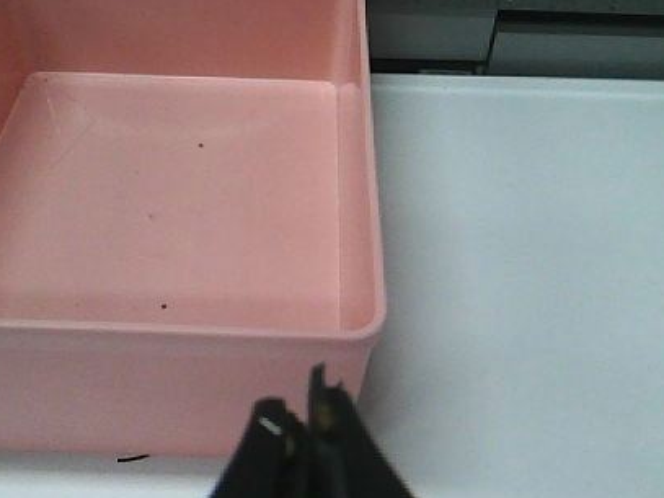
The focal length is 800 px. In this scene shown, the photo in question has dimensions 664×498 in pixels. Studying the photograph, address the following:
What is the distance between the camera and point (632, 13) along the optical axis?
0.580 meters

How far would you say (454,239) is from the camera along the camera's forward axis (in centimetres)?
47.4

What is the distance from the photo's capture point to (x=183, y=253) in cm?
44.9

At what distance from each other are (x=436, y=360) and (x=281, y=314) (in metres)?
0.083

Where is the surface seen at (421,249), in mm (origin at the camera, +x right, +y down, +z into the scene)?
(52, 0, 466)

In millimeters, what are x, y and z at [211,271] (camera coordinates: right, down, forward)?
(-67, 13, 441)

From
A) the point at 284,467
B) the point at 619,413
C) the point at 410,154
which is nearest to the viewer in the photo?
the point at 284,467

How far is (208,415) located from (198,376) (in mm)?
31

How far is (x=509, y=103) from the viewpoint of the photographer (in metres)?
0.569

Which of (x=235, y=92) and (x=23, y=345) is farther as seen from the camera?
(x=235, y=92)

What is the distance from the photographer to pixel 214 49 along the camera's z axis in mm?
554

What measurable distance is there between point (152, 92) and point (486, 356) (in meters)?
0.295

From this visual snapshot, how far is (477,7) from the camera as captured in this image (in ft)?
1.817

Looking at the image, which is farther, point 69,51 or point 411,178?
point 69,51

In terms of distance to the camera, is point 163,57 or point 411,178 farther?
point 163,57

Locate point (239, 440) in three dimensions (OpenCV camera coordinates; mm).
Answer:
(-40, 83, 347)

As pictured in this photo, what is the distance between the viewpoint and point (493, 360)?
414 mm

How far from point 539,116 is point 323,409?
0.488 metres

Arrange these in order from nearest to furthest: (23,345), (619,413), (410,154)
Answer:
(23,345) < (619,413) < (410,154)

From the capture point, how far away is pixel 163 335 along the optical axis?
0.941ft

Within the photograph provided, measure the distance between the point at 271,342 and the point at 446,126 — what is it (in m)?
0.300

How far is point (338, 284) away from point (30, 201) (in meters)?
0.192

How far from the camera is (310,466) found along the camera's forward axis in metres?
0.096
